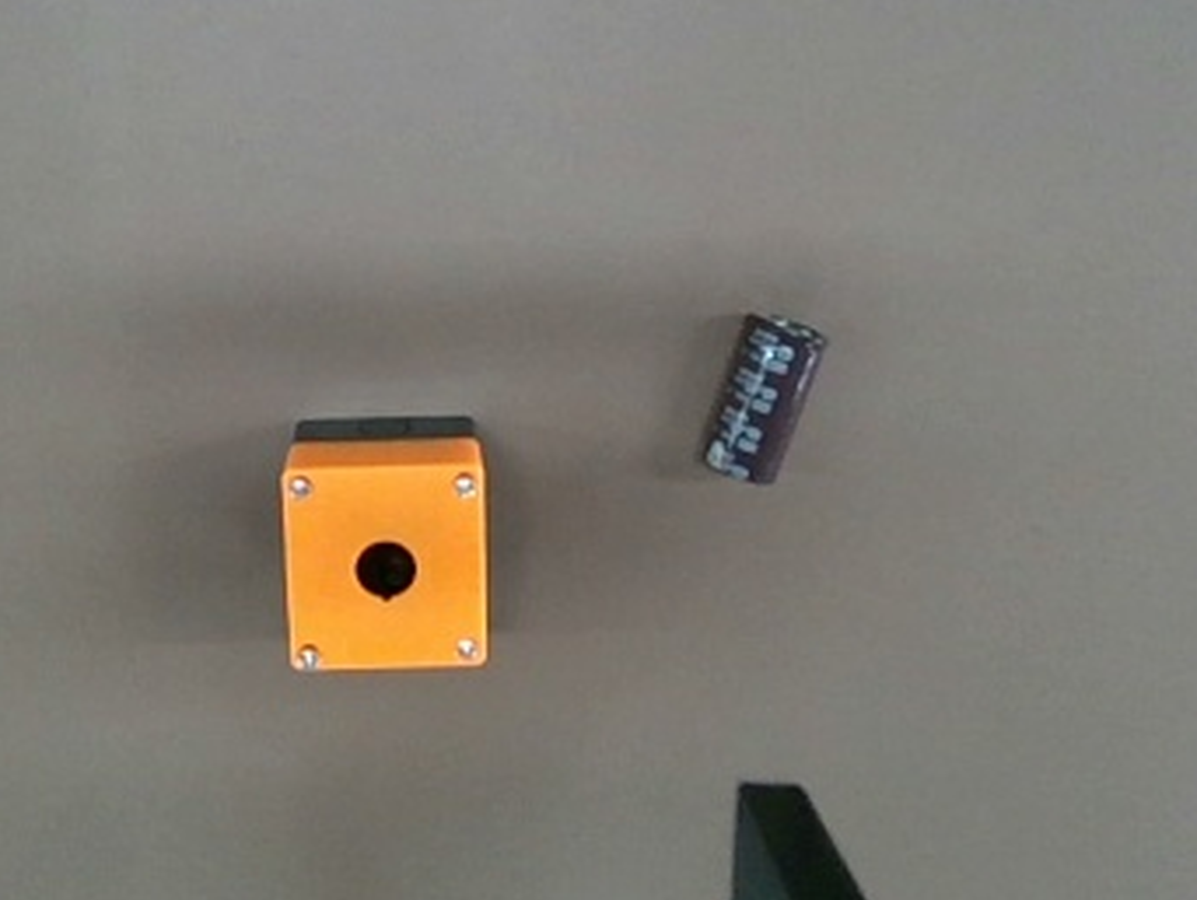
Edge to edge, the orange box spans 7.3cm.
